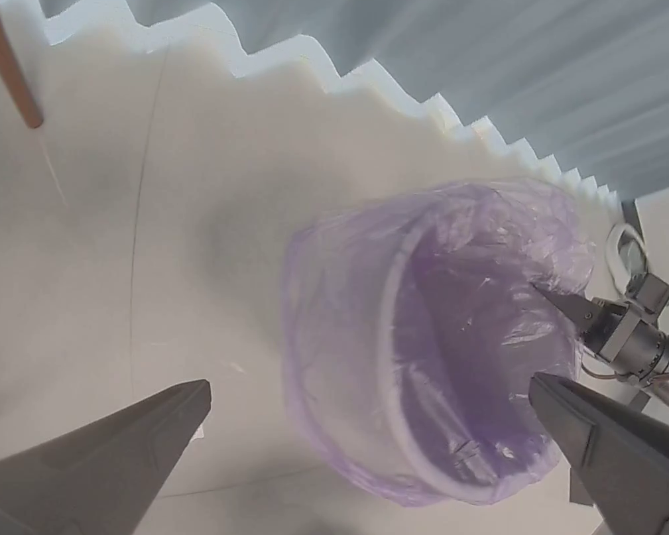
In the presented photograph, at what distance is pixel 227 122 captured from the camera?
556mm

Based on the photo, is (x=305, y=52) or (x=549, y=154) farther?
(x=549, y=154)

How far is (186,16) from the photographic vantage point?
0.52 metres

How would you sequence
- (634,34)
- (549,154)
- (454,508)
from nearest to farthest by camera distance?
(634,34) → (454,508) → (549,154)

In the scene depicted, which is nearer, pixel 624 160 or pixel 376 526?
pixel 376 526

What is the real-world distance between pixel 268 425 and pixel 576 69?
36.56 inches

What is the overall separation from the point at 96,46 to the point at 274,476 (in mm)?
758

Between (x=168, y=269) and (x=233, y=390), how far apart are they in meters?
0.20

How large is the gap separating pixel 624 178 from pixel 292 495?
66.77 inches

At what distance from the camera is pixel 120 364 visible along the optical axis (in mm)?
438

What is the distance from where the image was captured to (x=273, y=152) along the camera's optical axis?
1.946 ft

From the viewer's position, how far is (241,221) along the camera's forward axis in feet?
1.81

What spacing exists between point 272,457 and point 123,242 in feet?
1.29

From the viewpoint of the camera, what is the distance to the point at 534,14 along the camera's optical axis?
1.479 feet

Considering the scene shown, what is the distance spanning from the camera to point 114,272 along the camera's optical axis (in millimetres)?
449

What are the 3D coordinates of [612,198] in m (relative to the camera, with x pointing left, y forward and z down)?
(-1.472, 1.457, -0.322)

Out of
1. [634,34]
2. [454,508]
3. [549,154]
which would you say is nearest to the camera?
[634,34]

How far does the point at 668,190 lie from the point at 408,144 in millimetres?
1703

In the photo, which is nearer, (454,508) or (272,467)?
(272,467)

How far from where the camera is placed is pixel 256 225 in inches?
22.17

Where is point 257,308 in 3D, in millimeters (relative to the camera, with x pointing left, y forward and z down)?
(122, 546, 66)

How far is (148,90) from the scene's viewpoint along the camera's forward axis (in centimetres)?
49.0

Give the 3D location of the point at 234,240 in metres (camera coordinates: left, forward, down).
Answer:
(0.160, 0.541, -0.040)
